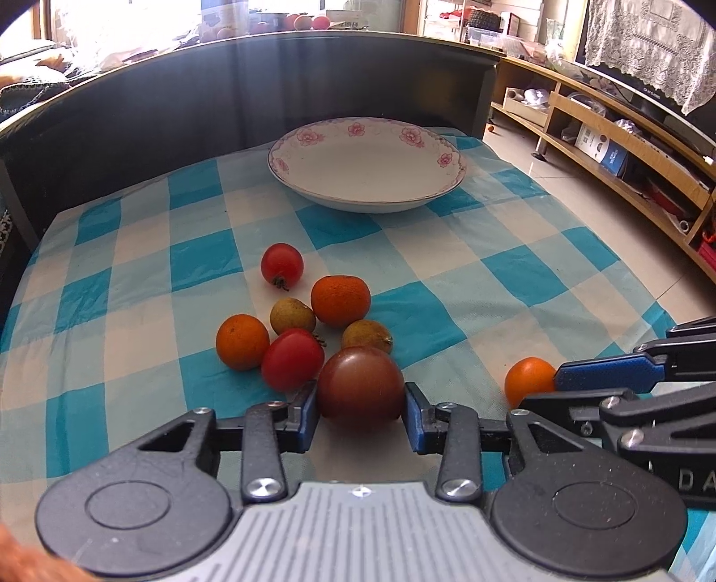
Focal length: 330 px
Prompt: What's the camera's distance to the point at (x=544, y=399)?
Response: 11.6 centimeters

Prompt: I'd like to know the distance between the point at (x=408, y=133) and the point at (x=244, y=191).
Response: 18.7 centimeters

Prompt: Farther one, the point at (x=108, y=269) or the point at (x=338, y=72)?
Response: The point at (x=338, y=72)

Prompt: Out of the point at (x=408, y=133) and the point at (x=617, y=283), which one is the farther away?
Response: The point at (x=408, y=133)

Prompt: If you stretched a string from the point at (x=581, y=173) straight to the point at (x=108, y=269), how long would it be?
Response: 155.6 centimeters

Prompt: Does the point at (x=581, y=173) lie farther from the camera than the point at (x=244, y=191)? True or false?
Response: True

